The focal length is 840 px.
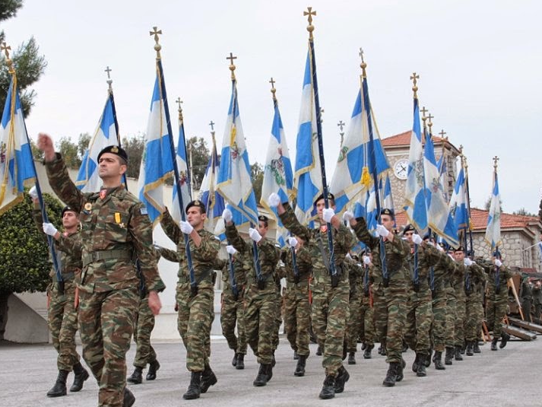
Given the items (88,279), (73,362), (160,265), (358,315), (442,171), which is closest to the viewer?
(88,279)

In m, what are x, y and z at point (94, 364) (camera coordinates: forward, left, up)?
(6.33, 1.35, -1.23)

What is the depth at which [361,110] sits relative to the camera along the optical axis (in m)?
11.6

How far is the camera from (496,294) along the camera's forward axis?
1742 cm

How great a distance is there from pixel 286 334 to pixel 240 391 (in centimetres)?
404

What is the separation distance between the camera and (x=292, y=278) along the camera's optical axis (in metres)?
12.4

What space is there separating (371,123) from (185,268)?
326cm

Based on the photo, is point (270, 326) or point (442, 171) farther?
point (442, 171)

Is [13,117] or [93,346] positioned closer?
[93,346]

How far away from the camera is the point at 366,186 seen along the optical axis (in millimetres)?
11141

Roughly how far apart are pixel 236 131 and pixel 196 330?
14.4ft

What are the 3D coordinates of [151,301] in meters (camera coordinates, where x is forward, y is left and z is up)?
(6.22, 0.89, -0.73)

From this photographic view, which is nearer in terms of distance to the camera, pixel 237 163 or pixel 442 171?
pixel 237 163

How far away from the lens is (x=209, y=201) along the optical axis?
51.9ft

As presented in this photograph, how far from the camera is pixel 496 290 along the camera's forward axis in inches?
686

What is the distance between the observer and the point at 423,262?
36.8ft

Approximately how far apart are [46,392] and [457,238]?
938 centimetres

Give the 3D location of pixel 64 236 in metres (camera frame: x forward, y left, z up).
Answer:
(8.78, 2.18, -0.35)

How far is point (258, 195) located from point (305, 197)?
46.4 metres

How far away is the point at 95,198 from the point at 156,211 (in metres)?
3.16

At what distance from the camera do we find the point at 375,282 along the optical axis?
419 inches

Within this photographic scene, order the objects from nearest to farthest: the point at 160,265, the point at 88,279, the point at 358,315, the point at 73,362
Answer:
the point at 88,279 < the point at 73,362 < the point at 358,315 < the point at 160,265

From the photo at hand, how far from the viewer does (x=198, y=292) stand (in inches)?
359
